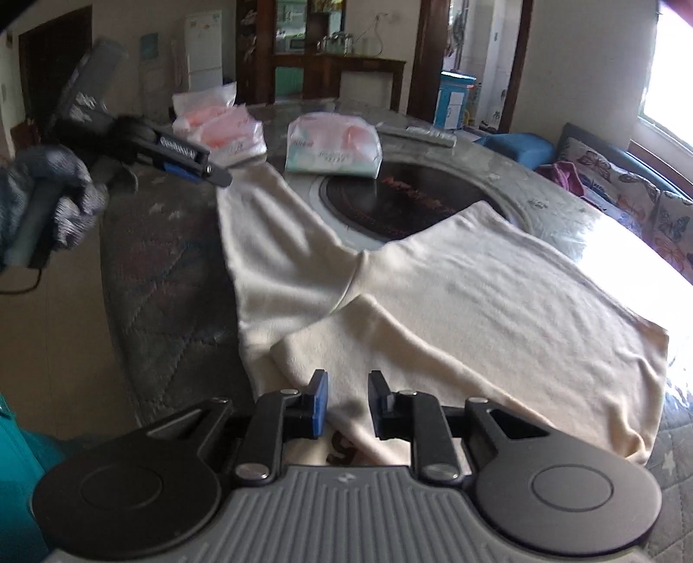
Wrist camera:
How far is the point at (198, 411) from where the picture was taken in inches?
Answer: 3.1 in
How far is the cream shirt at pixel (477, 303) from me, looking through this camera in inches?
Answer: 9.3 in
